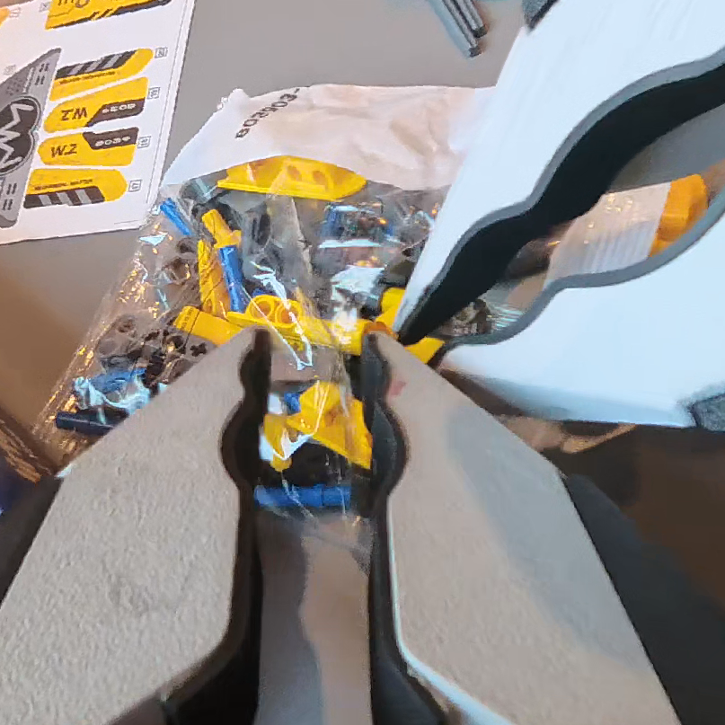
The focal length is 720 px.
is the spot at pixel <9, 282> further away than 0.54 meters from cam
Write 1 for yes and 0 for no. 0
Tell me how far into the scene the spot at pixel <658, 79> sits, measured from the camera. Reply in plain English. The depth at the spot at pixel <658, 79> is 0.098 meters.
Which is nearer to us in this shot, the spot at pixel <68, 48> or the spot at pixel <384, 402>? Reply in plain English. Measured from the camera, the closer of the spot at pixel <68, 48> and the spot at pixel <384, 402> is the spot at pixel <384, 402>.
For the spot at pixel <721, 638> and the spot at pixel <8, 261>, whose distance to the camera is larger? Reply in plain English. Between the spot at pixel <721, 638> and the spot at pixel <8, 261>, the greater distance from the camera belongs to the spot at pixel <8, 261>.
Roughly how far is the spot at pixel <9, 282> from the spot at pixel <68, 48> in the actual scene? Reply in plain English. The straight-line distance between the spot at pixel <9, 282> and the spot at pixel <68, 48> is 0.101 meters.
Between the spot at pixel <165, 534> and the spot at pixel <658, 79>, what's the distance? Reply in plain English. The distance of the spot at pixel <165, 534> from the spot at pixel <658, 79> is about 0.085 meters.
